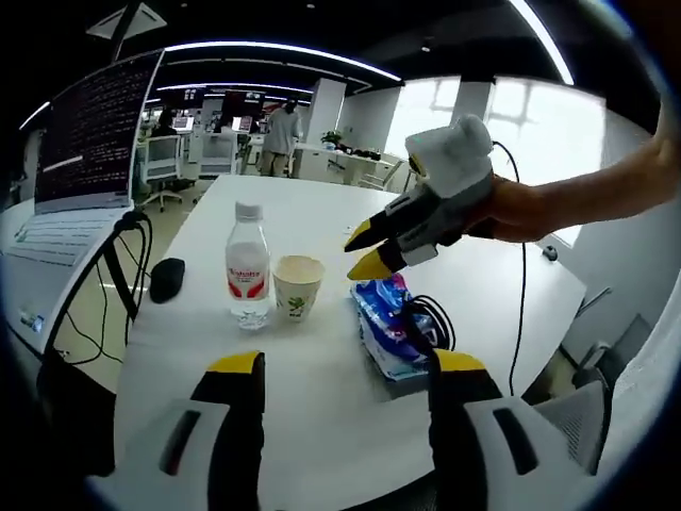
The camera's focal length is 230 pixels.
Query: So is pixel <355, 219> further from the camera than 1000 mm, would you say? Answer yes or no.
Result: no
Query: What distance is pixel <395, 168> from the camera at? I need it in millimetres. Digits only.
Result: 2567
Query: Point to a white table. If something is missing from the image, reply missing.
Result: <319, 373>
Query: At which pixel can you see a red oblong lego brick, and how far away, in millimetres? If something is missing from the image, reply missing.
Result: missing
